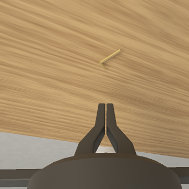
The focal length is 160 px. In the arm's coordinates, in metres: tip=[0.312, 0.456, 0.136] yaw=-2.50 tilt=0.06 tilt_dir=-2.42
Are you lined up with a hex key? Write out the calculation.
Hex key: pixel (107, 58)
Where the gripper would land: (101, 52)
Error right in the image ~ 0.008 m
Error up in the image ~ -0.007 m
Image right, in the arm's axes = (cos(yaw), sin(yaw)) = (cos(-2.50), sin(-2.50)) = (-0.801, -0.598)
Image up, in the arm's axes = (-sin(yaw), cos(yaw)) = (0.598, -0.801)
Move = error right * image right + error up * image up = 0.008 * (-0.801, -0.598) + (-0.007) * (0.598, -0.801) = (-0.011, 0.001) m
Target = tip + move = (0.312, 0.456) + (-0.011, 0.001) = (0.301, 0.457) m
Distance to move = sqrt((-0.011)**2 + 0.001**2) = 0.011 m
Lined up (within 0.02 m)? 0.011 < 0.02, so yes
